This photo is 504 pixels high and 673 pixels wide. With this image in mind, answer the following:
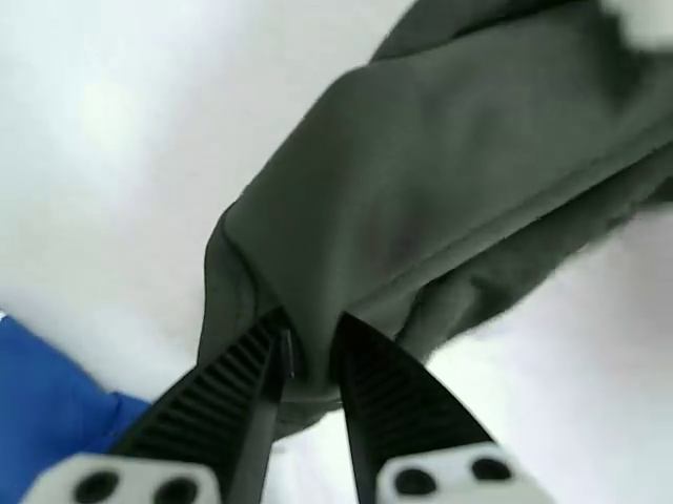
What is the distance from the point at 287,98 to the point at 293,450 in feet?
0.542

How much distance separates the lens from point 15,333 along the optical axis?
0.693 feet

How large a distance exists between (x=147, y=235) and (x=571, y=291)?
0.183 m

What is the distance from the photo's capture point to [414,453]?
81 mm

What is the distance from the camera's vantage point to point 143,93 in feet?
0.635

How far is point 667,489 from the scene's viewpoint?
0.732ft

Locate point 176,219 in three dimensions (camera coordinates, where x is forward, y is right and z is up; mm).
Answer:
(207, -69, 14)

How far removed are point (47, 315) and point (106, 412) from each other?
54mm

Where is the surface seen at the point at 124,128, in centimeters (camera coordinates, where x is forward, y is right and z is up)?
(19.8, -8.8, 5.1)

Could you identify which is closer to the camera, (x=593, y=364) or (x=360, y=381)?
(x=360, y=381)

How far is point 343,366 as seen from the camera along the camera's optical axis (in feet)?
0.364

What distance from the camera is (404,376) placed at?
102 mm

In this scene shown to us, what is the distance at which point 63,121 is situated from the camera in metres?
0.200

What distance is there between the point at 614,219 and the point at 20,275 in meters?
0.256

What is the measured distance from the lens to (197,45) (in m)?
0.187

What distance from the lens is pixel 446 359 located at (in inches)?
8.39

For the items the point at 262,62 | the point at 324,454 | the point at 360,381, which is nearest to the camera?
the point at 360,381

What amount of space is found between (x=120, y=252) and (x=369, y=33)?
14.1 centimetres

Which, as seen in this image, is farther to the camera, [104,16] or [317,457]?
[317,457]

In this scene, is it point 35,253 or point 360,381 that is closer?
point 360,381

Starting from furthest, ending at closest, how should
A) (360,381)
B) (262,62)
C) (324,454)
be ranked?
(324,454) > (262,62) > (360,381)

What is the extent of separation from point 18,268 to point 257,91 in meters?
0.139

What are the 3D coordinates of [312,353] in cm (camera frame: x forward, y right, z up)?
(12.7, -0.6, -2.7)
